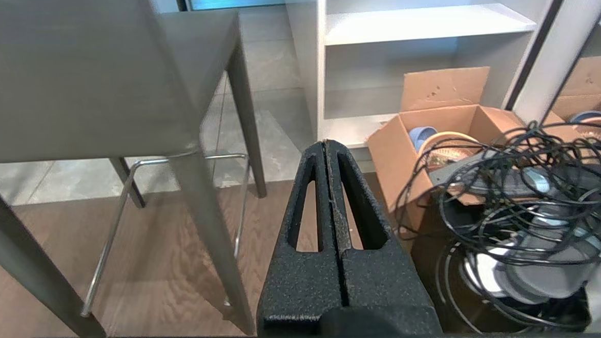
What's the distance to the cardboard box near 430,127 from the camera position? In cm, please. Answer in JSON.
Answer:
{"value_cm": 94.4}
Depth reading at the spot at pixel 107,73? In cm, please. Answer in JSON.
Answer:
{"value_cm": 31.7}
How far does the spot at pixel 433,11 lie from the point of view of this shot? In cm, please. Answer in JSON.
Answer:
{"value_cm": 89.7}
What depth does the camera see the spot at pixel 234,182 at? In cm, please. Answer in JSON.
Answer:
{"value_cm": 107.7}
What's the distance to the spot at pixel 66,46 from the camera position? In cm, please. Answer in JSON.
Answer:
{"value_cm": 29.7}
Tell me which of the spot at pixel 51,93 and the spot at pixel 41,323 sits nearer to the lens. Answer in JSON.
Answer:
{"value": "spot at pixel 51,93"}
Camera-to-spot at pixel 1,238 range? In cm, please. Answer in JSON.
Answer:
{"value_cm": 49.0}
